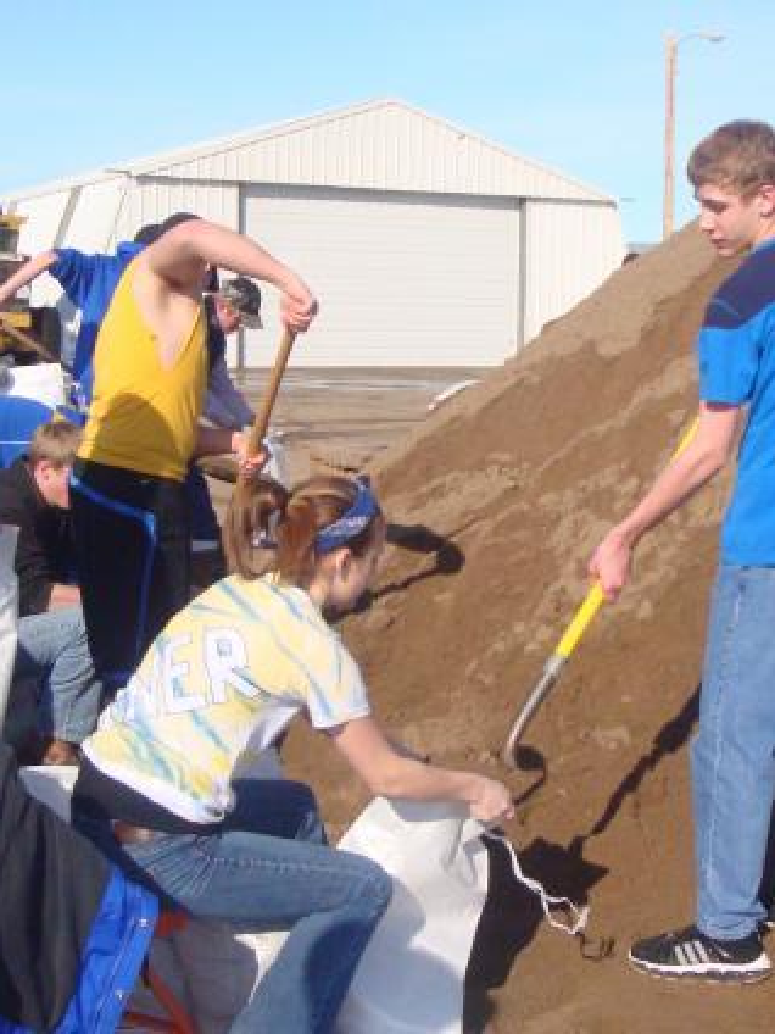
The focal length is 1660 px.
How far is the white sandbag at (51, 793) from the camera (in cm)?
338.3
